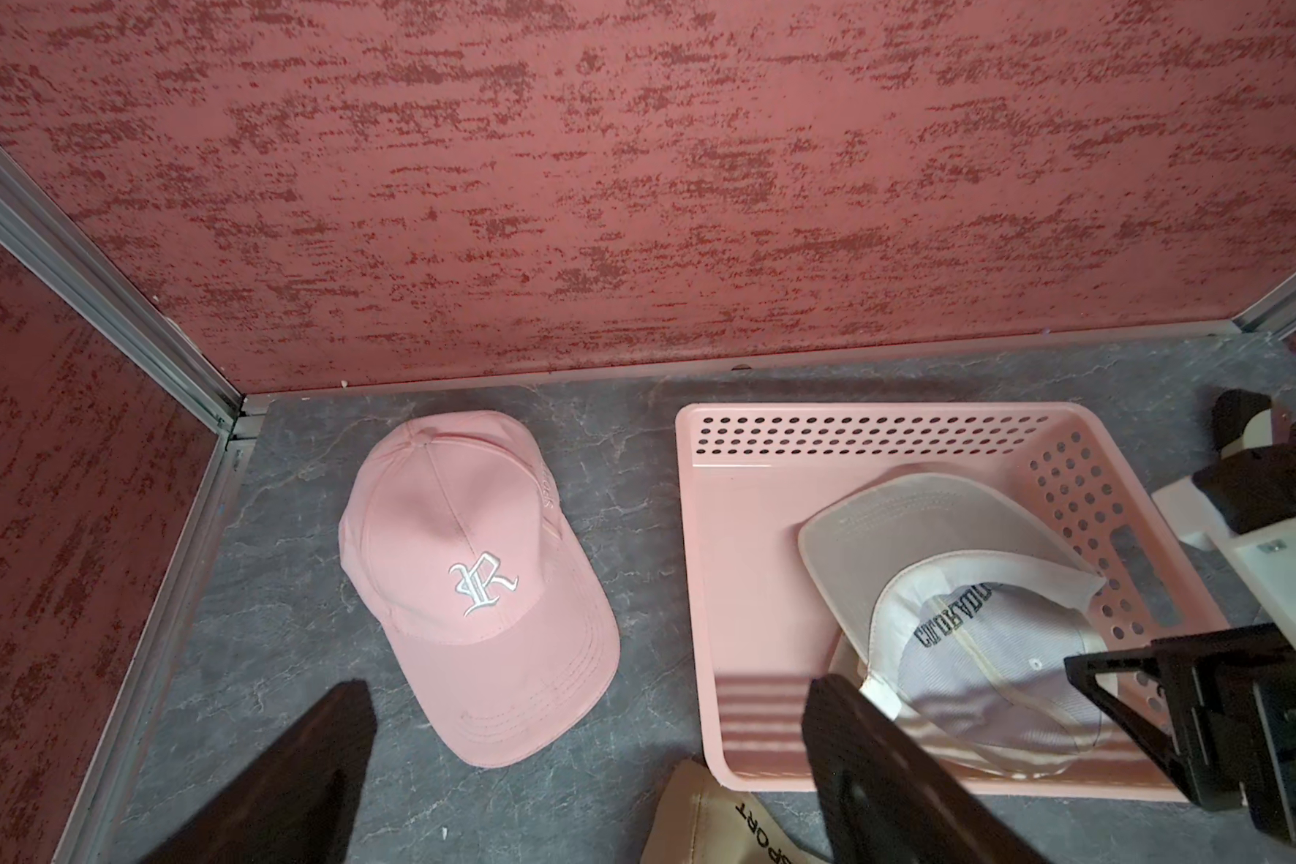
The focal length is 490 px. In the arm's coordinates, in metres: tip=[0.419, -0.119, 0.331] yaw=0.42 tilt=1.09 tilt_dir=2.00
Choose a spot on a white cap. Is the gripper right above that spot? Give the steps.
White cap: pixel (957, 591)
Where the gripper would land: (602, 772)
Error right in the picture ~ 0.293 m
Error up in the picture ~ 0.114 m
Picture right, in the arm's axes = (cos(yaw), sin(yaw)) = (cos(0.42), sin(0.42)) = (0.913, 0.408)
Picture up, in the arm's axes = (-sin(yaw), cos(yaw)) = (-0.408, 0.913)
Move = error right * picture right + error up * picture up = 0.293 * (0.913, 0.408) + 0.114 * (-0.408, 0.913) = (0.221, 0.224) m
Target = tip + move = (0.419, -0.119) + (0.221, 0.224) = (0.640, 0.105) m
Length of the move = sqrt(0.221**2 + 0.224**2) = 0.315 m
Lined up (within 0.02 m)? 0.315 >= 0.02, so no
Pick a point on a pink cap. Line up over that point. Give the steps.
Pink cap: pixel (464, 560)
Where the gripper would land: (602, 772)
Error right in the picture ~ -0.093 m
Error up in the picture ~ 0.114 m
Picture right, in the arm's axes = (cos(yaw), sin(yaw)) = (cos(0.42), sin(0.42)) = (0.913, 0.408)
Picture up, in the arm's axes = (-sin(yaw), cos(yaw)) = (-0.408, 0.913)
Move = error right * picture right + error up * picture up = -0.093 * (0.913, 0.408) + 0.114 * (-0.408, 0.913) = (-0.131, 0.066) m
Target = tip + move = (0.419, -0.119) + (-0.131, 0.066) = (0.288, -0.053) m
Length of the move = sqrt((-0.131)**2 + 0.066**2) = 0.147 m
Lined up before moving (within 0.02 m)? 0.147 >= 0.02, so no
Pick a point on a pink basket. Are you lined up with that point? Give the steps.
Pink basket: pixel (766, 459)
Where the gripper would land: (602, 772)
Error right in the picture ~ 0.161 m
Error up in the picture ~ 0.230 m
Picture right, in the arm's axes = (cos(yaw), sin(yaw)) = (cos(0.42), sin(0.42)) = (0.913, 0.408)
Picture up, in the arm's axes = (-sin(yaw), cos(yaw)) = (-0.408, 0.913)
Move = error right * picture right + error up * picture up = 0.161 * (0.913, 0.408) + 0.230 * (-0.408, 0.913) = (0.053, 0.276) m
Target = tip + move = (0.419, -0.119) + (0.053, 0.276) = (0.472, 0.157) m
Length of the move = sqrt(0.053**2 + 0.276**2) = 0.281 m
Lined up (within 0.02 m)? 0.281 >= 0.02, so no
